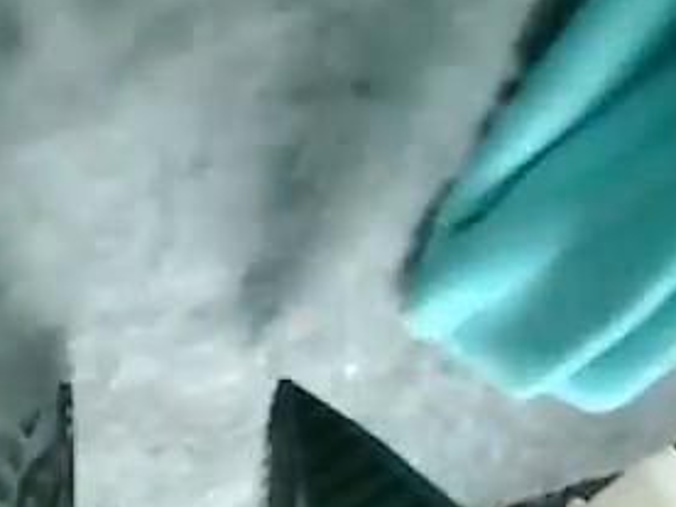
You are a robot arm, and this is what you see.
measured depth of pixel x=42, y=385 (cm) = 11.4
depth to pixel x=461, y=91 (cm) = 11.3
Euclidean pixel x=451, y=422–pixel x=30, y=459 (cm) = 7.7
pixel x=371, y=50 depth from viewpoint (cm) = 10.2
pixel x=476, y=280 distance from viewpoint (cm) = 12.9
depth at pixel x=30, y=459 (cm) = 10.7
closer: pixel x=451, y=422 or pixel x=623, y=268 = pixel x=623, y=268
